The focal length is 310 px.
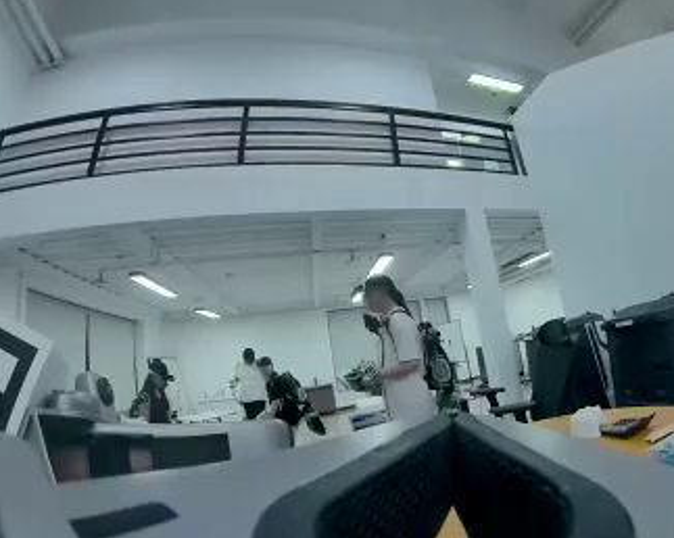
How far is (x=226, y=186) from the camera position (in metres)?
2.677

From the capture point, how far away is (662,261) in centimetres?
143.0

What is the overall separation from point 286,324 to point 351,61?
4.924 meters

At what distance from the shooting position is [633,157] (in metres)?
1.588

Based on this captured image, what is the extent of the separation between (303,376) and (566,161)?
5973 millimetres

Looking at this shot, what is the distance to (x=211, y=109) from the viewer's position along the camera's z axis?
3.037m

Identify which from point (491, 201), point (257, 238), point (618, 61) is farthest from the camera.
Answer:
point (257, 238)

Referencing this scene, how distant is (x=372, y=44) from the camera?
11.690 feet

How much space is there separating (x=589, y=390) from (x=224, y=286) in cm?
475.5

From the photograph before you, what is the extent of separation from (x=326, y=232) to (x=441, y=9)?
11.848 ft

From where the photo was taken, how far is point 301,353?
6592 millimetres

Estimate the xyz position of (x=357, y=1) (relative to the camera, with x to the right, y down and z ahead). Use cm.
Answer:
(-1.4, -337.3, 337.4)

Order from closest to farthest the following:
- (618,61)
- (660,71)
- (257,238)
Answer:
(660,71) → (618,61) → (257,238)

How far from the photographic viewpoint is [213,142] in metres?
2.973

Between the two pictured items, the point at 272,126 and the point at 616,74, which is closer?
the point at 616,74

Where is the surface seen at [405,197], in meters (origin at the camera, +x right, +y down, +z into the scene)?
(0.592, -0.651, 2.764)

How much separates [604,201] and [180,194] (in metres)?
3.534

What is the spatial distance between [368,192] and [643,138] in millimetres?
2344

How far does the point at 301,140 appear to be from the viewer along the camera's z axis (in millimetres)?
3030

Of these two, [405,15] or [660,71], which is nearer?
[660,71]

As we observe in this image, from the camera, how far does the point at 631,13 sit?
2740 millimetres

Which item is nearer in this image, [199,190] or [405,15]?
[199,190]

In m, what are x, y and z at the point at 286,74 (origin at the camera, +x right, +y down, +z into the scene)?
(-0.680, -2.125, 3.343)
